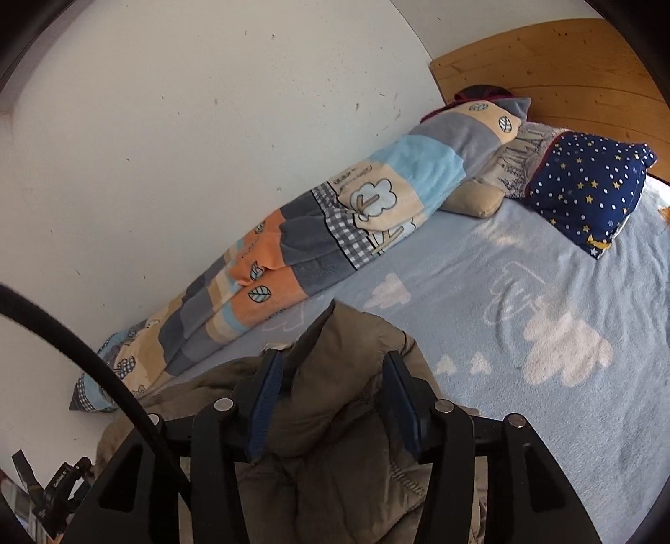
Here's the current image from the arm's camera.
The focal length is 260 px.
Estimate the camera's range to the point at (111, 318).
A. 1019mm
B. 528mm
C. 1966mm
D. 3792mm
A
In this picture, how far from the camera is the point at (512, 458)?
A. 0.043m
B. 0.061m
A
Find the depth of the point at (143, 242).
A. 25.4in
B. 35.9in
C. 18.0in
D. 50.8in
B
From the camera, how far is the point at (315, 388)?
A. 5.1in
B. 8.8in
A
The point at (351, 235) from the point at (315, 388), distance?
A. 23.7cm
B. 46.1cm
B
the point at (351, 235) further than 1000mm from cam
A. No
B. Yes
A
